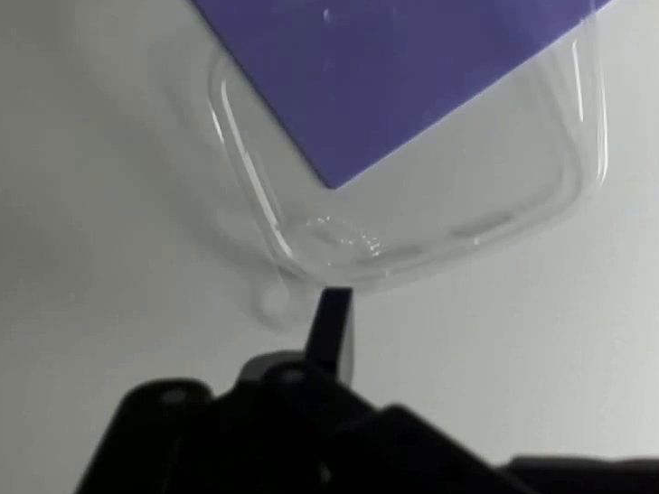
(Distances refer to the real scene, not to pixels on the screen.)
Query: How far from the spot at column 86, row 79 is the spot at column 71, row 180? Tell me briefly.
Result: 4.6 cm
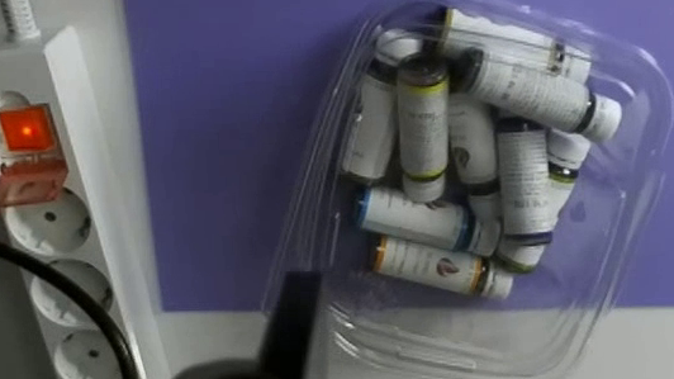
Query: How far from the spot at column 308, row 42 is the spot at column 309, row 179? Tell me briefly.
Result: 7.4 cm
